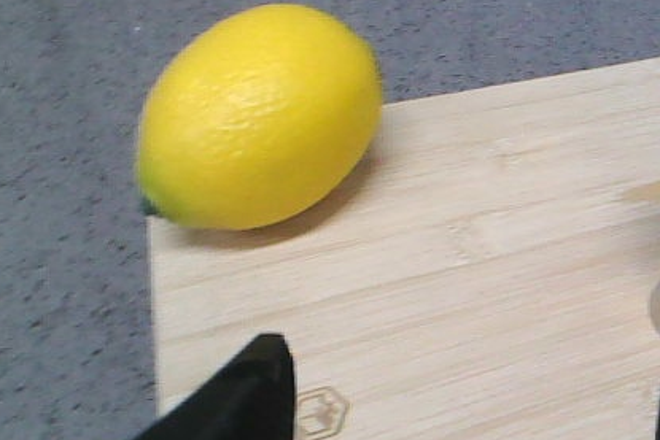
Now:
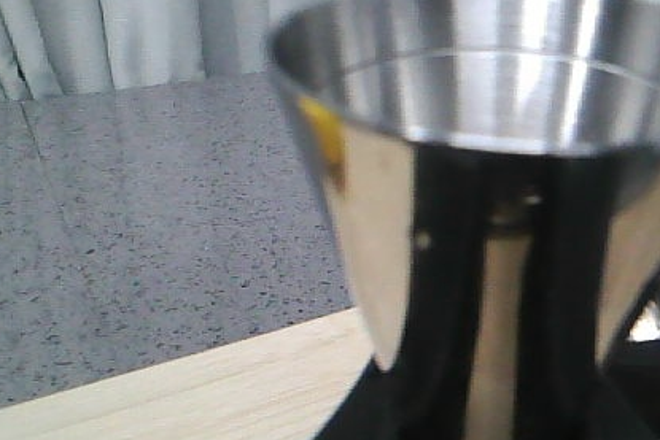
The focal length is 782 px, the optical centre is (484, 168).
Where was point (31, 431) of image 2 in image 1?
[471, 109]
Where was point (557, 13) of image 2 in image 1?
moved
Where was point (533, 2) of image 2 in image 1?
moved
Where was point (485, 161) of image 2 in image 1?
moved
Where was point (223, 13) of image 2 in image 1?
out of view
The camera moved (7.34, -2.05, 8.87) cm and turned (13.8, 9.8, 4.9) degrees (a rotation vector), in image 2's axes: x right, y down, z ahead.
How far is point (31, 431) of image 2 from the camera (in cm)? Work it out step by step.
Same point in image 1: (471, 109)
Lens distortion: small
With the camera's turn undone = (471, 109) rotated by (-13.8, -9.8, -4.9) degrees = (337, 307)
Disparity in x = 337 − 31 = 306 px
Pixels from centre = 337 − 484 = -147 px
Depth = (focal length × move right − pixels from centre × move ahead) ÷ disparity = (782 × 7.34 − (-147) × 8.87) ÷ 306 = (5739.88 − (-1303.89)) ÷ 306 = 7043.77 ÷ 306 = 23.0 cm
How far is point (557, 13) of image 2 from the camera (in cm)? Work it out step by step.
Same point in image 1: it moved, so can't triangulate
Depth by eye ≈ 10.9 cm
